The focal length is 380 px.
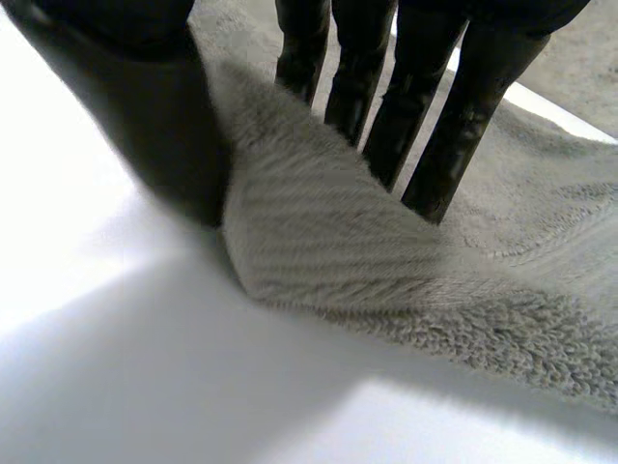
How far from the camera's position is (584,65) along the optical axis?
585 mm

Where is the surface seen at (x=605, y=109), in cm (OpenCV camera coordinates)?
(46.7, -18.5, 58.6)

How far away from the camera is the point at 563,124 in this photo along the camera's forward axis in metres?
0.577

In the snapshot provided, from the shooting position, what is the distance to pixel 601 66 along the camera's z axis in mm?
574

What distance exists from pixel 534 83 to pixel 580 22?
0.097 meters

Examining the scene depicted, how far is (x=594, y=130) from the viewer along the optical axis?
591mm

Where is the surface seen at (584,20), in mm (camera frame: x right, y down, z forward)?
(421, -314, 569)

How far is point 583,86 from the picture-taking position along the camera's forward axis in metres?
0.594

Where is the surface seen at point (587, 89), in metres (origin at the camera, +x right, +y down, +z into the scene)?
(0.443, -0.219, 0.591)

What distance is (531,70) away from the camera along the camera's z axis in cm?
62.8

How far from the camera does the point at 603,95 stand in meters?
0.582

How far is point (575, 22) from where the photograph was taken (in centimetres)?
57.7

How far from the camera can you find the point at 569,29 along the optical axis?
583 millimetres
